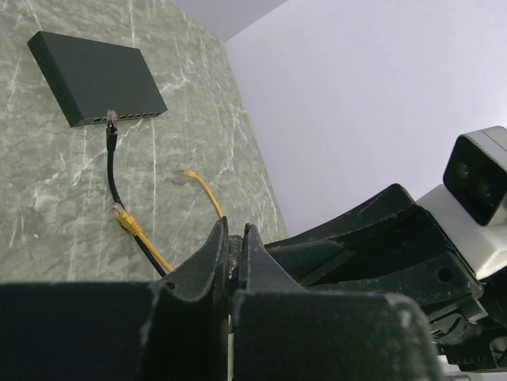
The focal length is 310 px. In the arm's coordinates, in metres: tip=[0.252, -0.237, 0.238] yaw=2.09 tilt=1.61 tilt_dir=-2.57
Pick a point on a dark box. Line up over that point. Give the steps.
Dark box: at (93, 77)
Where the gripper would land: (1, 318)
Offset right in the picture: about -0.055 m (measured parallel to the ground, though from here the point appears right of the landing spot)
Offset up in the picture: about 0.259 m
Picture right, in the arm's axes = (cos(yaw), sin(yaw)) = (cos(2.09), sin(2.09)) = (-0.496, 0.868)
Picture up, in the arm's axes = (-sin(yaw), cos(yaw)) = (-0.868, -0.496)
Move = offset right * picture right + offset up * picture up = -0.055 * (-0.496, 0.868) + 0.259 * (-0.868, -0.496) = (-0.198, -0.176) m
Goal = tip + move = (0.252, -0.237) + (-0.198, -0.176) = (0.054, -0.413) m
Distance to move = sqrt((-0.198)^2 + (-0.176)^2) = 0.265 m
Lined up before the move (within 0.02 m)? 0.265 >= 0.02, so no
